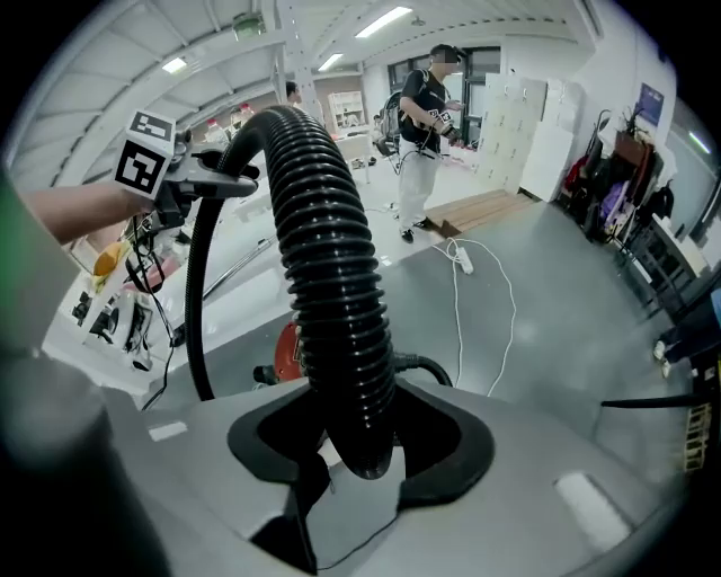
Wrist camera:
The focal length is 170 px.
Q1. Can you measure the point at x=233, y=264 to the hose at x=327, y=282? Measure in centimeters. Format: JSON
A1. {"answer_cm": 95.4}

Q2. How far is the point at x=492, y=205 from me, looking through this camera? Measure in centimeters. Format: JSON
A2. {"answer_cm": 165.0}

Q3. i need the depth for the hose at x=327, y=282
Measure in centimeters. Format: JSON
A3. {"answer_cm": 7.5}

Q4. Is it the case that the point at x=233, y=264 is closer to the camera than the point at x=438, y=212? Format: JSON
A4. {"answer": true}

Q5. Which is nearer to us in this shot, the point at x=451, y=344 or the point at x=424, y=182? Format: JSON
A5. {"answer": "point at x=451, y=344"}

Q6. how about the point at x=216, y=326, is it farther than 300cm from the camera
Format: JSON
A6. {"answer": false}

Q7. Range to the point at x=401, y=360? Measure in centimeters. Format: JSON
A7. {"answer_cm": 50.8}

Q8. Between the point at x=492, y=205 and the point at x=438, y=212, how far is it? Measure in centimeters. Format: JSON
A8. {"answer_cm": 75.8}

